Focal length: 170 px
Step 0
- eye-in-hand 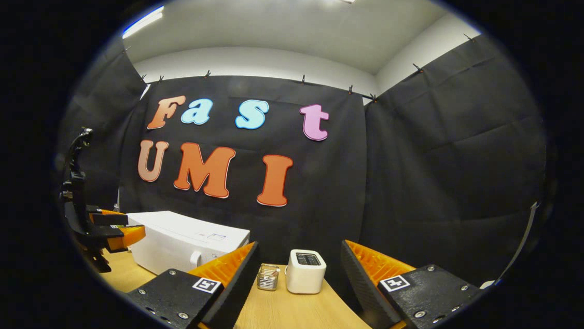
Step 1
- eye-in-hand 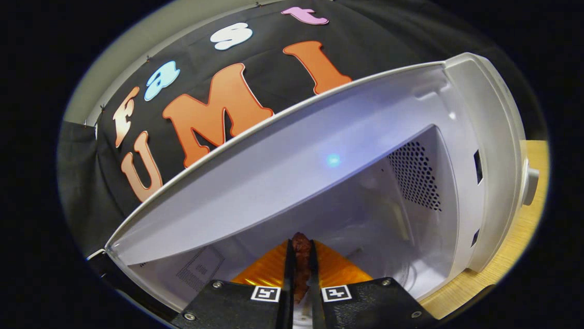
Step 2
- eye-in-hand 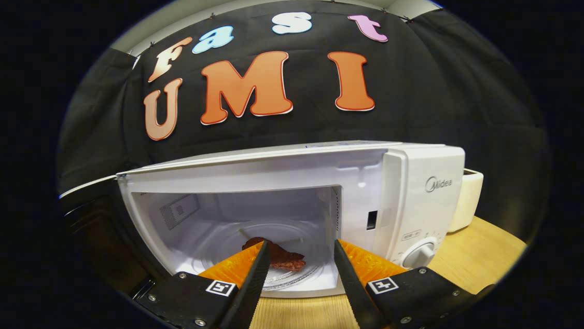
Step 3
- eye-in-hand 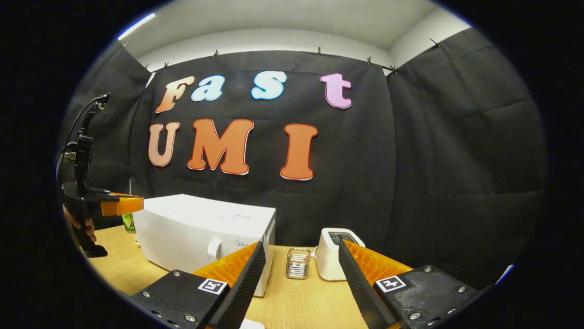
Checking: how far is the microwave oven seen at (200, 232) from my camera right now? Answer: About 298 mm.
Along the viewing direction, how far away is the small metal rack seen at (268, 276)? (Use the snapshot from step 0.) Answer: About 486 mm.
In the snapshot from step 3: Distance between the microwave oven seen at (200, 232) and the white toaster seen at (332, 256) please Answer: About 359 mm.
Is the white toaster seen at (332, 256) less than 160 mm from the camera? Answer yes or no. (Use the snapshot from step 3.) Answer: No.
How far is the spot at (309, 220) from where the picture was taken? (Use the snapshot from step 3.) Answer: About 755 mm.
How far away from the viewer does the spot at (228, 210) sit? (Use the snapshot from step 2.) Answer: About 401 mm.
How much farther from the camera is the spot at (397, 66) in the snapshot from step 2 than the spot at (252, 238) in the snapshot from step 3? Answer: 199 mm.
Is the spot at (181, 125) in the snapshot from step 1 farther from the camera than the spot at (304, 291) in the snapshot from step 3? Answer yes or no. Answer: Yes.
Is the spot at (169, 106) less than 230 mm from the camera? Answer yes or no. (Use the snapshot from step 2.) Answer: No.
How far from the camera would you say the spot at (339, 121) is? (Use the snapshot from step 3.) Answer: About 814 mm.
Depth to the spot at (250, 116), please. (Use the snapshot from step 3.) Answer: About 795 mm.
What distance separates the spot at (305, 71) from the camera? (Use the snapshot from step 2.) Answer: About 515 mm.
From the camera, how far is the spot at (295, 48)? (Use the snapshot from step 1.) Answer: About 473 mm.
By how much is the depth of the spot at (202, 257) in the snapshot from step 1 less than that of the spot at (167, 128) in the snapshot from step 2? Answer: 351 mm.
